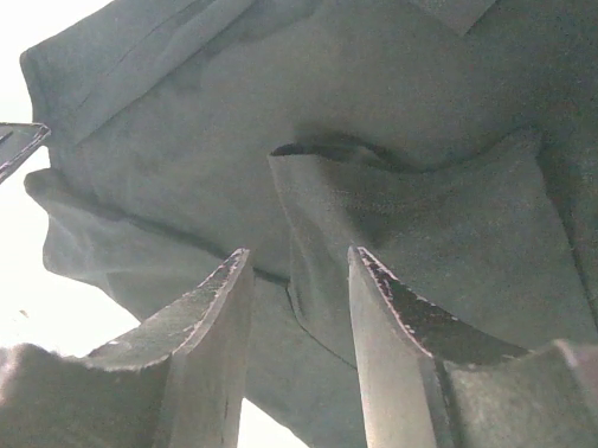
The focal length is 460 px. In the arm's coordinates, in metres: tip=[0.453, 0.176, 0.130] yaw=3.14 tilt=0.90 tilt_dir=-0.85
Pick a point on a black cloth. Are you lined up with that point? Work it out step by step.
Black cloth: at (438, 90)
Where the gripper would land, going straight down: (422, 204)
Error right in the picture ≈ -0.006 m, ignoring height (the point only appears right of the landing spot because of the viewpoint)
Error up in the picture ≈ 0.051 m
Picture right, in the arm's axes = (cos(yaw), sin(yaw)) = (cos(3.14), sin(3.14)) = (-1.000, 0.002)
Picture up, in the arm's axes = (-sin(yaw), cos(yaw)) = (-0.002, -1.000)
Move = error right × picture right + error up × picture up = -0.006 × (-1.000, 0.002) + 0.051 × (-0.002, -1.000) = (0.006, -0.051) m
New position = tip + move = (0.453, 0.176) + (0.006, -0.051) = (0.459, 0.125) m
Length of the move = √(0.006² + (-0.051)²) = 0.051 m
Lined up (within 0.02 m)? 0.051 ≥ 0.02, so no
